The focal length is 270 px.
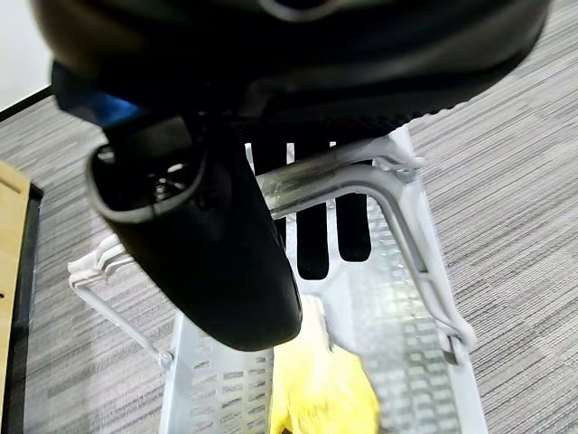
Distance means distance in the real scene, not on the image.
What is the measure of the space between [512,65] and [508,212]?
0.773 m

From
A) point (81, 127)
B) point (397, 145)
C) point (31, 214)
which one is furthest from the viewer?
point (81, 127)

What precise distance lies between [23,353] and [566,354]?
4.181 ft

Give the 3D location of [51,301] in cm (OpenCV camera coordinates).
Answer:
(-76.7, 24.4, 87.6)

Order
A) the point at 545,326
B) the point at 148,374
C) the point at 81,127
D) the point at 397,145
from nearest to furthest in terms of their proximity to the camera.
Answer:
the point at 397,145
the point at 545,326
the point at 148,374
the point at 81,127

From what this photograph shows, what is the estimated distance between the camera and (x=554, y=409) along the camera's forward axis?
1.508 ft

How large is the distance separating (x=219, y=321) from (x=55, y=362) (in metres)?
1.001

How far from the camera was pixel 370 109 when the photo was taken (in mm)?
63

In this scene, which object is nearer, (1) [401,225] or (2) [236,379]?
(1) [401,225]

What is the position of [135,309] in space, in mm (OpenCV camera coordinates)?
(-440, 240, 782)

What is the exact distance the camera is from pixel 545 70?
882 millimetres

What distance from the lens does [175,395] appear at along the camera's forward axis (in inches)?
10.49

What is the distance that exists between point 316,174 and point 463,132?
941 mm

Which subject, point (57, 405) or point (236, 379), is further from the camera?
point (57, 405)

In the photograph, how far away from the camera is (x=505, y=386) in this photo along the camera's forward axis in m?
0.496

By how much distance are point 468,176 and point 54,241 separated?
1426 millimetres

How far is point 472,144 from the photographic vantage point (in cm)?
79.8

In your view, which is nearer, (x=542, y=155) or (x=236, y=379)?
(x=236, y=379)

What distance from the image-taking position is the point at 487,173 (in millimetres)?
737

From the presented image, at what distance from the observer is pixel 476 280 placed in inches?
23.66

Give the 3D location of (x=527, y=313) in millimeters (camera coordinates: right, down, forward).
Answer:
(484, 176, 546)

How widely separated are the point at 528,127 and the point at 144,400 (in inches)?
49.51

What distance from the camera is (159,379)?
2.166ft
